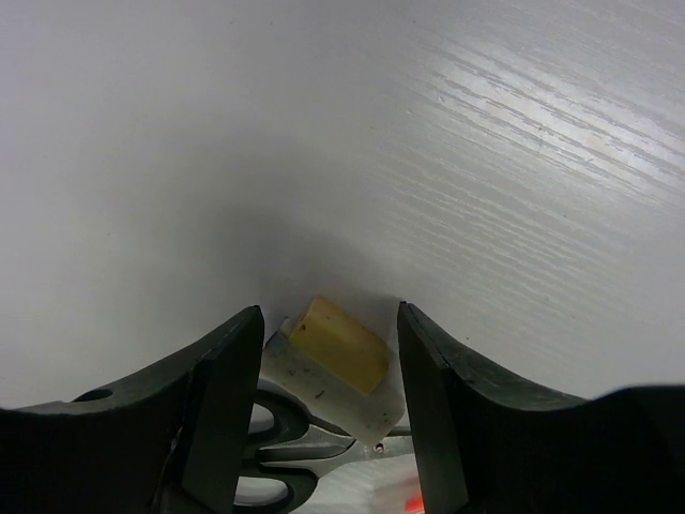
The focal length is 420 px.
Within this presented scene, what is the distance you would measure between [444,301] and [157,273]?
10.3 centimetres

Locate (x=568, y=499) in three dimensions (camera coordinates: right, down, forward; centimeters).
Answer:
(2.4, 2.5, 4.4)

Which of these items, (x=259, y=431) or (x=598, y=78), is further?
(x=259, y=431)

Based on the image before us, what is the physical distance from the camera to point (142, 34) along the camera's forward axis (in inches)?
5.34

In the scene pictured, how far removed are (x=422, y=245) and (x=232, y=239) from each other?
66 millimetres

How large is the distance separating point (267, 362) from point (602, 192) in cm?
12.5

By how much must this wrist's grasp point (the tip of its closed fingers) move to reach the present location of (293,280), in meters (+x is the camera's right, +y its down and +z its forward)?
(-0.013, -0.012, 0.001)

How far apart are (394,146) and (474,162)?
2.7 centimetres

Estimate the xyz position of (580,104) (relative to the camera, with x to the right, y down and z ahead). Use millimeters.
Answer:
(74, -49, 131)

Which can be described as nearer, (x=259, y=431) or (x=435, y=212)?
(x=435, y=212)

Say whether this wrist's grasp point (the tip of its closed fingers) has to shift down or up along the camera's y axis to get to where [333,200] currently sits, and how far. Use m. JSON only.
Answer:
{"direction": "up", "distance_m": 0.039}

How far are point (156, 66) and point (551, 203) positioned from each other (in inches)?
5.41

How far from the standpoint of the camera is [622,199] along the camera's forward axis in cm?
13.6

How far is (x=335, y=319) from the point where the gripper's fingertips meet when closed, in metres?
0.003

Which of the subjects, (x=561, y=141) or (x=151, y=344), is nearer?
(x=561, y=141)

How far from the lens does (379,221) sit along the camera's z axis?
5.65 inches

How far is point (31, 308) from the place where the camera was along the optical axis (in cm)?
16.0

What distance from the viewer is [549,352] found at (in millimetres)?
149

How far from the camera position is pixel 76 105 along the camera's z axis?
0.142 meters

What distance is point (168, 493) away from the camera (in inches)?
2.87

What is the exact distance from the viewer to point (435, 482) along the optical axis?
95 mm

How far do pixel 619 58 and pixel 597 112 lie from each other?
0.054ft

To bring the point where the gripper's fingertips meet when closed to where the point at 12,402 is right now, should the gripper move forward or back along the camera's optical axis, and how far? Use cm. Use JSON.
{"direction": "forward", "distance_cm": 2.0}

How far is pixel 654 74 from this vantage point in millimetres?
128

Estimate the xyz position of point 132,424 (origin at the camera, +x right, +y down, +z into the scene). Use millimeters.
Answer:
(-31, 24, 61)
